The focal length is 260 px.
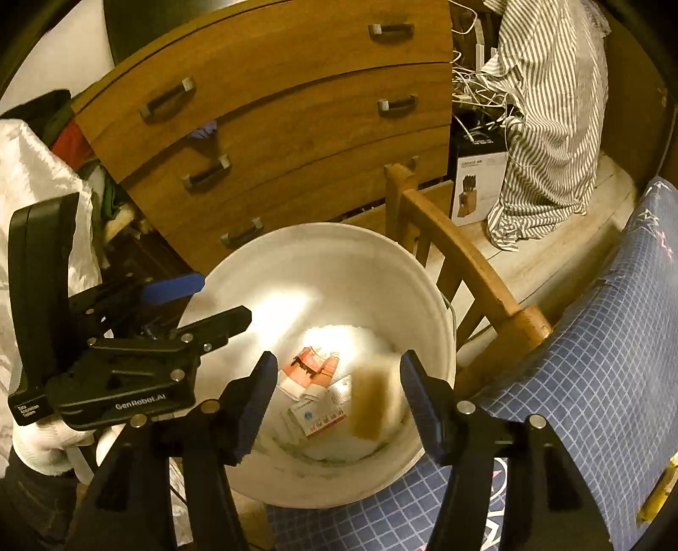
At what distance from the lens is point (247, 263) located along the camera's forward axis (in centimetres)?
24.8

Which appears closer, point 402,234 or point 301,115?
point 402,234

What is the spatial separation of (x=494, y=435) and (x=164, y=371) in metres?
0.130

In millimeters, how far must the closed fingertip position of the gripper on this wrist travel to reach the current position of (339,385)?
203

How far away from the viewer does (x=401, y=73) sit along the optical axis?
0.386 metres

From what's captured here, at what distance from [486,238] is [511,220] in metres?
0.137

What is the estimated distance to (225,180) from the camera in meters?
0.447

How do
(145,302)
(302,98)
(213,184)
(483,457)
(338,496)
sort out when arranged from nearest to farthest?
(483,457), (338,496), (145,302), (302,98), (213,184)

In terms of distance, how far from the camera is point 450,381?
15.1 cm

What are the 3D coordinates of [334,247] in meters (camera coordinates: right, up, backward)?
(-0.004, 0.043, -0.253)

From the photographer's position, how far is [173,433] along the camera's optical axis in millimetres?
62

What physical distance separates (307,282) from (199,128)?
343 mm

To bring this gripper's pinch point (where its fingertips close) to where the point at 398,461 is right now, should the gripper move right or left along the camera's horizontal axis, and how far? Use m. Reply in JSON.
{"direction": "right", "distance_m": 0.038}

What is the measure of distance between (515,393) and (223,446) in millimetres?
216

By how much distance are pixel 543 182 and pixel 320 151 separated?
83.9 centimetres

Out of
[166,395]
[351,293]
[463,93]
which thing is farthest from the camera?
[463,93]

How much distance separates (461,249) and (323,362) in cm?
21.8

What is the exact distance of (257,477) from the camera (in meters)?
0.163

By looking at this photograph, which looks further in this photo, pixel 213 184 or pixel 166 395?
pixel 213 184

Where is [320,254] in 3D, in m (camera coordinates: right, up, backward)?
(-0.019, 0.038, -0.262)

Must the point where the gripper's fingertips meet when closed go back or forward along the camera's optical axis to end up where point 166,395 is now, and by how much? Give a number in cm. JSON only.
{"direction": "back", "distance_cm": 4.3}

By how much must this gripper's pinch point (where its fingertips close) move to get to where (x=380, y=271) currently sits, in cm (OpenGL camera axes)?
(3.8, 5.6, -11.5)

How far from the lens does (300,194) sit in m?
0.555

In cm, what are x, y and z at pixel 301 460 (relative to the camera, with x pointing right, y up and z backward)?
(-4.5, -20.6, -27.0)

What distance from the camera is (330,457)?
0.941 feet

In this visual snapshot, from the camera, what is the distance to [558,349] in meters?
0.176

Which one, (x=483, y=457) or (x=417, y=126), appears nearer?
(x=483, y=457)
